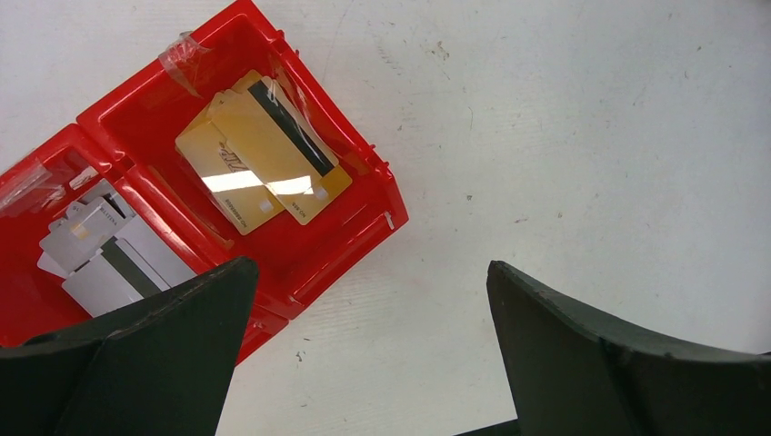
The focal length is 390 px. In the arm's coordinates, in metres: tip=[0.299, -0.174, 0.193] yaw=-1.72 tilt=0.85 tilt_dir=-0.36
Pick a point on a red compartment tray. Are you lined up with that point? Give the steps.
Red compartment tray: at (358, 232)
Where the gripper would land if it went straight down: (330, 230)
Error right in the picture ≈ 0.018 m
Error up in the picture ≈ 0.001 m
Picture right, in the arm's axes = (cos(yaw), sin(yaw)) = (cos(-1.72), sin(-1.72)) = (-0.149, -0.989)
Picture up, in the arm's axes = (-sin(yaw), cos(yaw)) = (0.989, -0.149)
Move = error right · picture right + error up · picture up = 0.018 · (-0.149, -0.989) + 0.001 · (0.989, -0.149) = (-0.002, -0.018) m
New position = tip + move = (0.299, -0.174) + (-0.002, -0.018) = (0.297, -0.192) m
Distance to move = √((-0.002)² + (-0.018)²) = 0.018 m
Lined up (within 0.02 m)? 0.018 < 0.02, so yes
